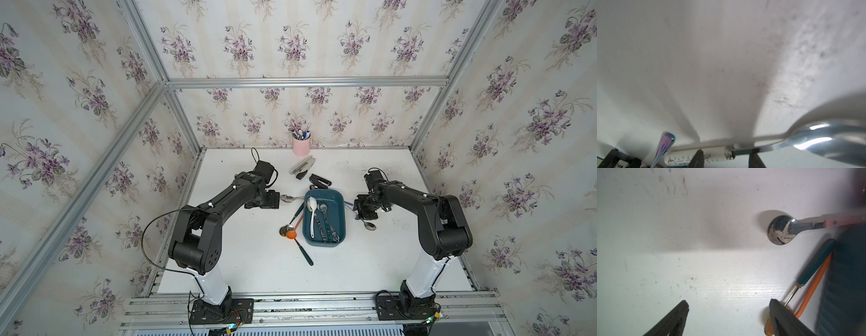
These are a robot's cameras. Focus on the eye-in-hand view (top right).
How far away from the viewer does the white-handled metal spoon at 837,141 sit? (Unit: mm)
63 mm

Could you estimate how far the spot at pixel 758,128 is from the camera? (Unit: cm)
7.2 cm

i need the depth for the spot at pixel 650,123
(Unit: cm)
8.8 cm

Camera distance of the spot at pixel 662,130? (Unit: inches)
3.7 in

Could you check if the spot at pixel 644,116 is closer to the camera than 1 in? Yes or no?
No

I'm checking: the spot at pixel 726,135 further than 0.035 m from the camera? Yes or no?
Yes

